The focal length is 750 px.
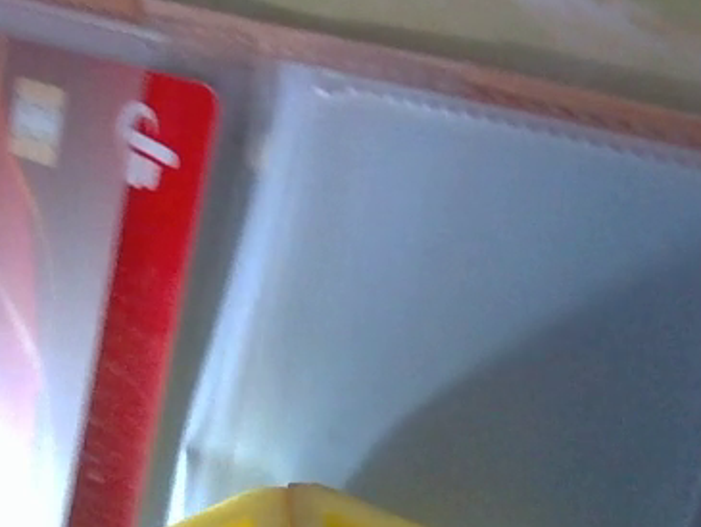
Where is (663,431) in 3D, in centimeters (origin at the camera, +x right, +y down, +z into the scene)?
(3.5, 1.9, 8.8)

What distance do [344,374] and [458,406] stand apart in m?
0.015

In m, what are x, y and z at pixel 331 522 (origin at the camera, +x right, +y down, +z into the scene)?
(-0.002, 0.028, 0.081)

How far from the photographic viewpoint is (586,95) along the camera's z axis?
8.7 cm

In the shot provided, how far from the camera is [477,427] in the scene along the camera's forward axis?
0.310 feet

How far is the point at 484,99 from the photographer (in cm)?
9.0

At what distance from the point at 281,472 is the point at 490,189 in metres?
0.048

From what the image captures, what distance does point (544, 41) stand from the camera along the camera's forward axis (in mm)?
87

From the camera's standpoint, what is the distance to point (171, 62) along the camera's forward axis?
3.94 inches

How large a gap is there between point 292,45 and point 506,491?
6.2cm

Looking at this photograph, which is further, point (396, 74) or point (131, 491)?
point (131, 491)

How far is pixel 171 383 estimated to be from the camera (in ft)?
0.353

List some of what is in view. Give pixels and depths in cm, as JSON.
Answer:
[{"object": "open card holder", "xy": [538, 324], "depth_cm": 8.9}]

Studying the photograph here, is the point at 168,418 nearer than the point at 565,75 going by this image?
No

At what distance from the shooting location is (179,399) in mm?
108

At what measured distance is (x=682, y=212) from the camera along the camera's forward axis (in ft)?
0.275

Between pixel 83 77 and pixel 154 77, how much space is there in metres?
0.012

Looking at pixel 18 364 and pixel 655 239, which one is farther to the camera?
pixel 18 364
